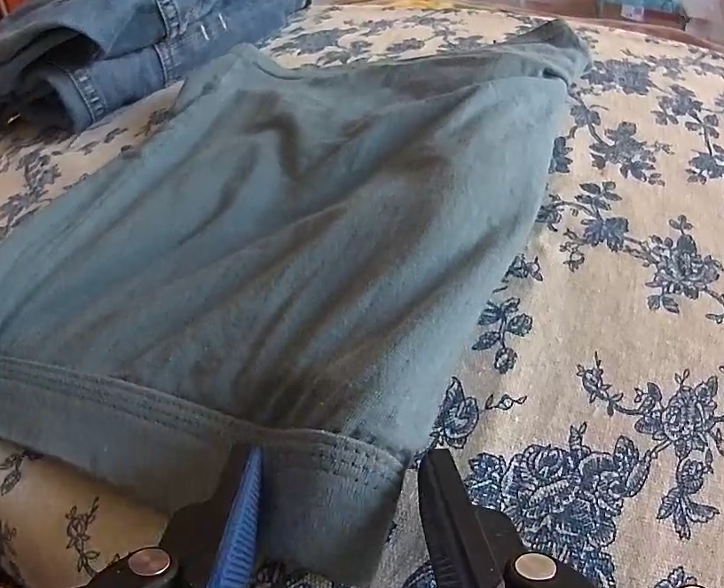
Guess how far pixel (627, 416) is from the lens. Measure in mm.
Roughly 140 millimeters.

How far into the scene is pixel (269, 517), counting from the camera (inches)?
Roughly 4.5 inches.

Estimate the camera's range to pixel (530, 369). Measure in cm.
Roughly 15.6 centimeters.

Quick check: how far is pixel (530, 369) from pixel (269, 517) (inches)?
Roughly 3.4 inches.

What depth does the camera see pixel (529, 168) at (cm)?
Roughly 20.4 centimeters.

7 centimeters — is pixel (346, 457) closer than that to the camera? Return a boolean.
False

